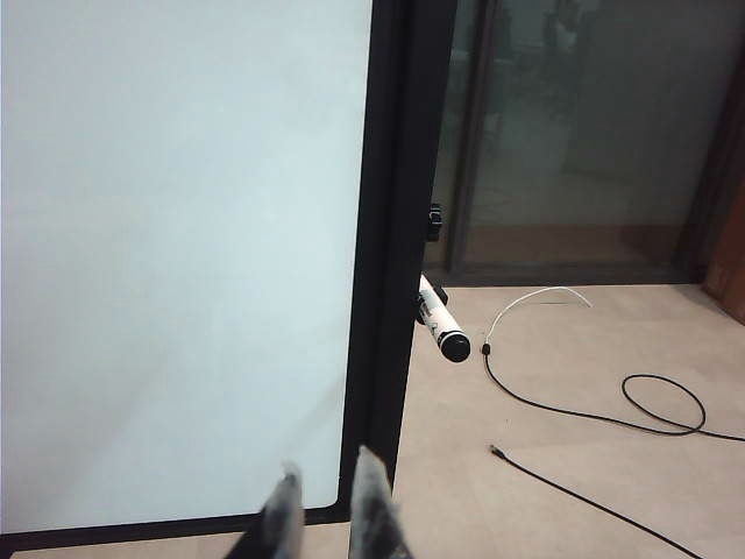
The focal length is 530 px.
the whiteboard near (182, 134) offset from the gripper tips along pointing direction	18.9 cm
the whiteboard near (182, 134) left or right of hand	Left
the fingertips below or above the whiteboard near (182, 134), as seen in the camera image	Below
